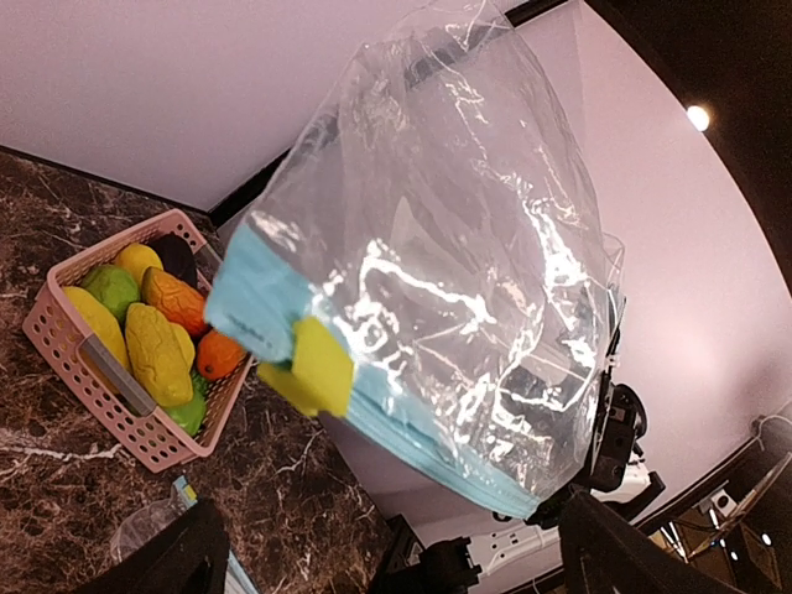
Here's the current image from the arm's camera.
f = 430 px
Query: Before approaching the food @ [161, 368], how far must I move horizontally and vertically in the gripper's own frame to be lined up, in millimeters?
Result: 185 to the left; 90 down
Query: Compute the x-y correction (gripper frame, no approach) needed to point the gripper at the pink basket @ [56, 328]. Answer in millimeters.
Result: 280 to the left; 50 down
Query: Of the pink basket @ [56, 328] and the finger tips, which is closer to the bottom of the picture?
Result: the finger tips
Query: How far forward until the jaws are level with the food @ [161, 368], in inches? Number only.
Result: 7.7
